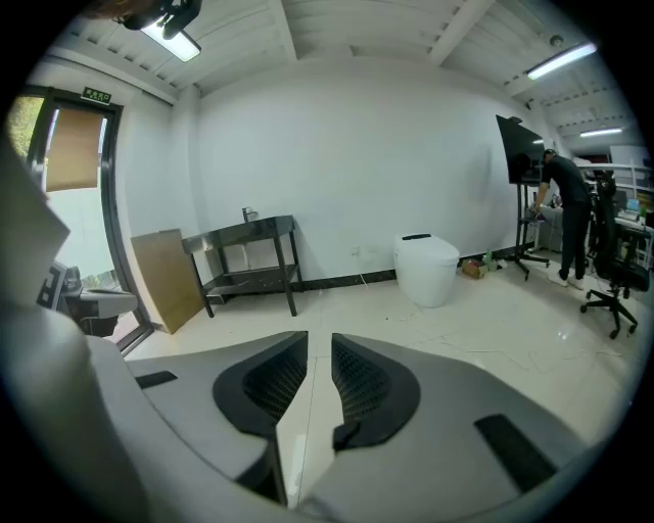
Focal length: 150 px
i need the depth for the white toilet-like fixture at (427,267)
Answer:
1.00 m
i need the depth for pixel (405,255)
Answer:
1.22 m
i need the depth for pixel (202,257)
Answer:
1.55 m
i need the depth for pixel (329,242)
Answer:
1.65 m
i need the depth for pixel (254,227)
Answer:
1.10 m
i need the depth for pixel (236,286)
Answer:
1.27 m
camera to pixel (331,330) distance pls
Answer:
1.10 m
i need the depth for pixel (290,271)
Answer:
1.47 m
